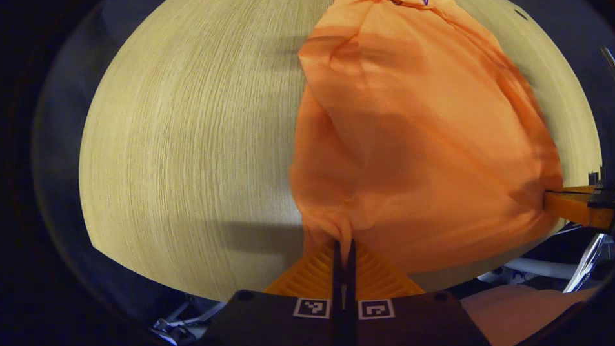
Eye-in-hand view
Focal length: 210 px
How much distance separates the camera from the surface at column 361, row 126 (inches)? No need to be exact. About 6 in.
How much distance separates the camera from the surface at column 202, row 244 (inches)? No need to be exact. About 7 in.
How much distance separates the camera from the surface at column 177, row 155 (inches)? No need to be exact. About 7 in.
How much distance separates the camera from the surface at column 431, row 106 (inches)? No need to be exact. About 6 in.
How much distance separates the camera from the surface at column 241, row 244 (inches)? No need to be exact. About 7 in.
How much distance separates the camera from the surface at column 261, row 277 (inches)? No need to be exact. About 7 in.
